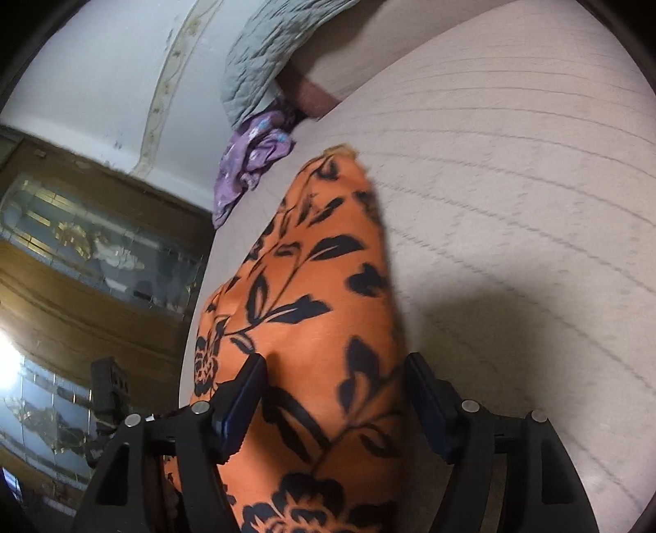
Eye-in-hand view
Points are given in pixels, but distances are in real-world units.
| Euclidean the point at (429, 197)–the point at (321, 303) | 10.6 centimeters. |
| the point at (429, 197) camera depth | 15.7 centimeters. |
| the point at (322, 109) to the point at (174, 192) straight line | 96.7 centimeters. |
